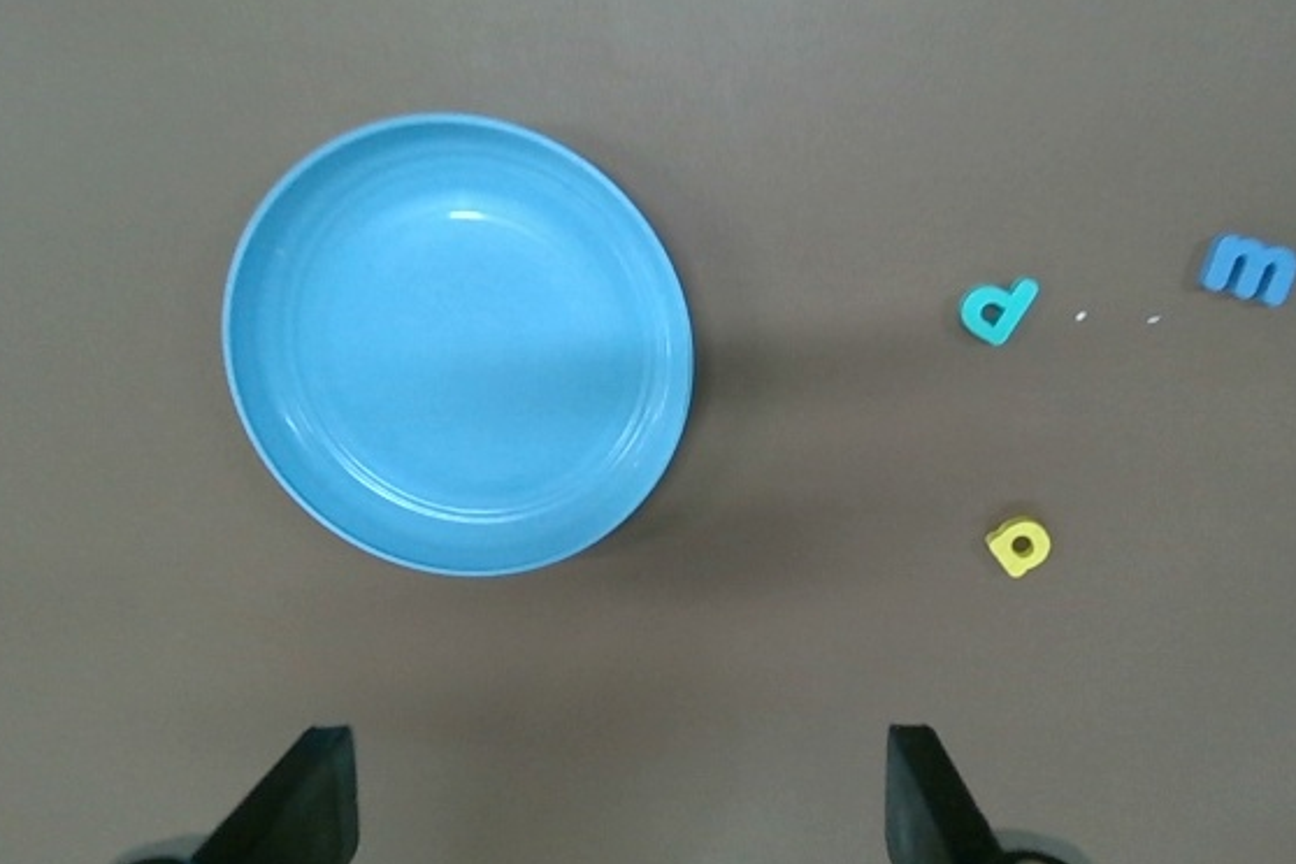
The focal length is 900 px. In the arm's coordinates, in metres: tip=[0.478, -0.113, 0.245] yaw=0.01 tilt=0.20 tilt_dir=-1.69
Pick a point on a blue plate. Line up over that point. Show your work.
Blue plate: pixel (458, 342)
Spot straight below the gripper: (669, 398)
Offset right in the image ≈ -0.093 m
Offset up in the image ≈ 0.022 m
Image right, in the arm's axes = (cos(yaw), sin(yaw)) = (cos(0.01), sin(0.01)) = (1.000, 0.010)
Image up, in the arm's axes = (-sin(yaw), cos(yaw)) = (-0.010, 1.000)
Move = offset right × image right + offset up × image up = -0.093 × (1.000, 0.010) + 0.022 × (-0.010, 1.000) = (-0.093, 0.021) m
Target = tip + move = (0.478, -0.113) + (-0.093, 0.021) = (0.385, -0.092) m
Distance to move = √((-0.093)² + 0.021²) = 0.095 m
Lined up before the move (within 0.02 m)? 0.095 ≥ 0.02, so no
